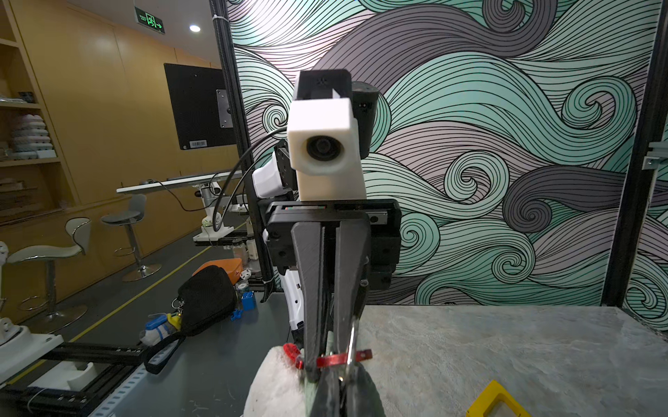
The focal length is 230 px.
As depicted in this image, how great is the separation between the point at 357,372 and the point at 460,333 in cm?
66.9

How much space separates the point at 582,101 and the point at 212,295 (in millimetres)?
1086

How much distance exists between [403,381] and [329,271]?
1.573 feet

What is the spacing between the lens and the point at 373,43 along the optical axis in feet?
1.91

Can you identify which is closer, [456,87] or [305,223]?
[305,223]

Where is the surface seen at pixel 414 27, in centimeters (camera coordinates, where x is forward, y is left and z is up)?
(56.6, -18.0, 40.1)

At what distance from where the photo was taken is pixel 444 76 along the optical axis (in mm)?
587

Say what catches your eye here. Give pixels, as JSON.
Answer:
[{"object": "red carabiner", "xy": [327, 360]}]

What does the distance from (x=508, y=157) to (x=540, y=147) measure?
7.5cm

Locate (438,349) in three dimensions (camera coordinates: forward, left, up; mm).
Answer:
(565, -237, -325)

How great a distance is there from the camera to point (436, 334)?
2.007ft

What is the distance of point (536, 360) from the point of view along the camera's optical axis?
518mm

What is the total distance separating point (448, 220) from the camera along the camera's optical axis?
2.237 feet

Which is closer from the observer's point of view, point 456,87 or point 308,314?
point 308,314

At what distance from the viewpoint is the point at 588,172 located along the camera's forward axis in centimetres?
60.3

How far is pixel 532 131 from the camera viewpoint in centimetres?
59.6

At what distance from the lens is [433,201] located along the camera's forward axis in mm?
674
